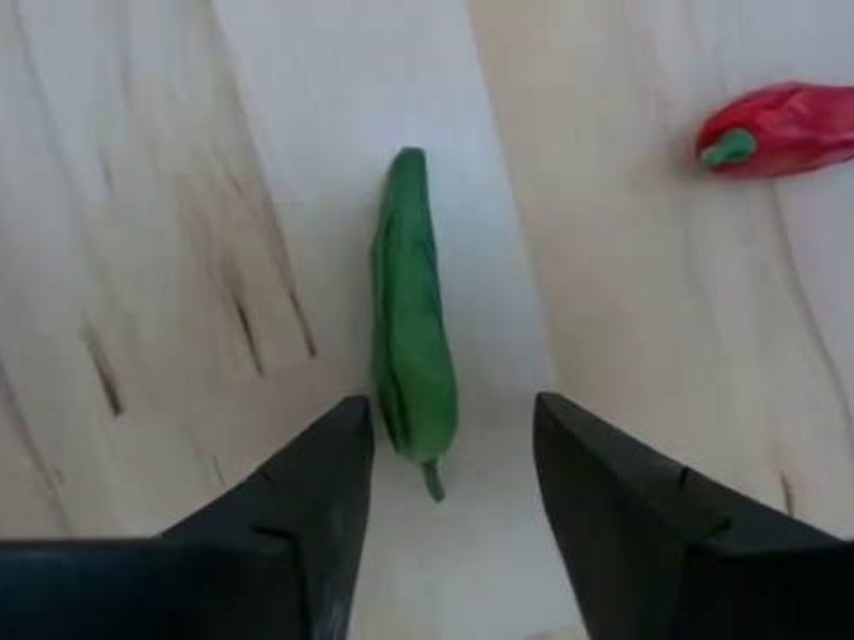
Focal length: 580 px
Relative to the gripper, the red chilli @ 826,121 is on the right.
The green chilli @ 417,363 sits 2 cm from the gripper's fingertips.
Aligning the fingers with the red chilli @ 826,121, as seen in the wrist camera, takes a vertical move of 5 cm up.
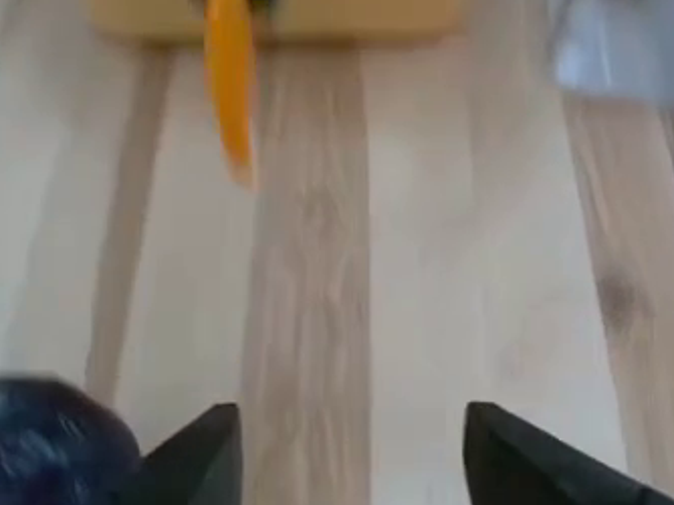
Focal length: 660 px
Relative to the gripper, the purple round is on the left.
Aligning the fingers with the purple round, as seen in the wrist camera, takes a vertical move of 4 cm down.
